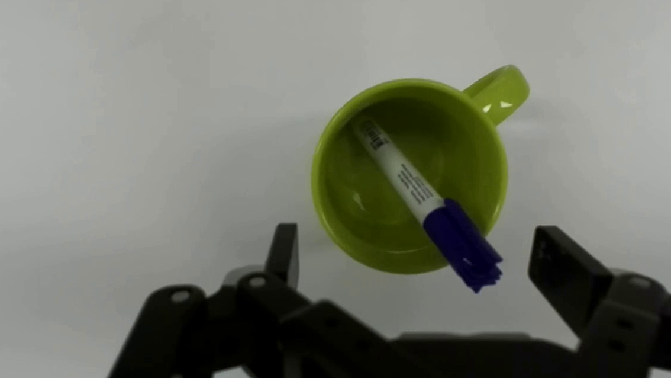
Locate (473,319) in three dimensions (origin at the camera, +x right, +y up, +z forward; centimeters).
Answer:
(9.5, -8.9, 29.9)

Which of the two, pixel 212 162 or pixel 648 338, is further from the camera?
pixel 212 162

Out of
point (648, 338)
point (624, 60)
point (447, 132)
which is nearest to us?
point (648, 338)

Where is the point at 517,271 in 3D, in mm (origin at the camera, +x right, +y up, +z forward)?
(124, -56, 295)

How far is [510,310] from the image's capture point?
0.30m

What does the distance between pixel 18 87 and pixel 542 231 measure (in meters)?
0.31

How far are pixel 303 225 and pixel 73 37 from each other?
0.617 feet

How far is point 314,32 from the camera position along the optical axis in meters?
0.28

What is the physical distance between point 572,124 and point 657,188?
73mm

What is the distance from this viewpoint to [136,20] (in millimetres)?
273

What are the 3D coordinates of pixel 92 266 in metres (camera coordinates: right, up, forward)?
(-0.163, -0.052, 0.291)

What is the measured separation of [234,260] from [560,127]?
233 mm

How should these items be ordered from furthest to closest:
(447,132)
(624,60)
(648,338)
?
(624,60), (447,132), (648,338)

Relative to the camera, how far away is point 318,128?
11.12 inches

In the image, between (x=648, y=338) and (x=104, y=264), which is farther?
(x=104, y=264)

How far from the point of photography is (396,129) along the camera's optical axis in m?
0.28

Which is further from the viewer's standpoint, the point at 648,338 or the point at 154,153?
the point at 154,153

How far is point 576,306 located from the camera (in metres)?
0.13

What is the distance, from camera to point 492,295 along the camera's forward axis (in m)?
0.30

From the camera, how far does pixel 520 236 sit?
0.958 feet

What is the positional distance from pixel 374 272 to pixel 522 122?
13.9 cm

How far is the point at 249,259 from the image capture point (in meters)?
0.29

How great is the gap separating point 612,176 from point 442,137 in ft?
0.40
